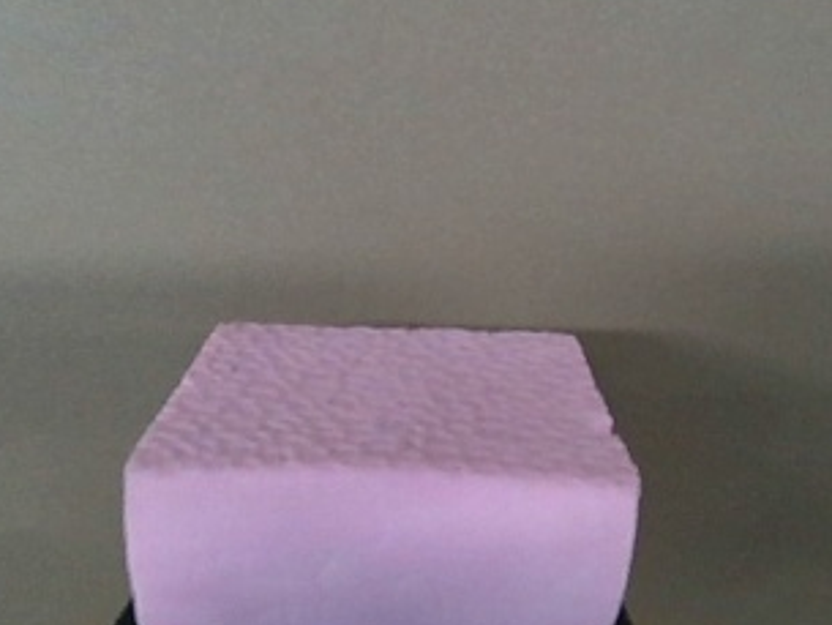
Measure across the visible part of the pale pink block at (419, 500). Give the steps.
Real size ≈ 5.9 cm
Edges: (126, 492), (633, 507)
Apparent size = √((633 - 126)² + (507 - 492)²) = 507 px
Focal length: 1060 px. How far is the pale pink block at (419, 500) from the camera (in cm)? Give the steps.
Depth = focal length × real size / apparent size = 1060 × 5.9 / 507 = 12.3 cm
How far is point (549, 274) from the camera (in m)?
0.199
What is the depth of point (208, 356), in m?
0.159
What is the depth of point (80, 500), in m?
0.208
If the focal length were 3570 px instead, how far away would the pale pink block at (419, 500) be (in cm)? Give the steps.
Depth = focal length × real size / apparent size = 3570 × 5.9 / 507 = 41.5 cm
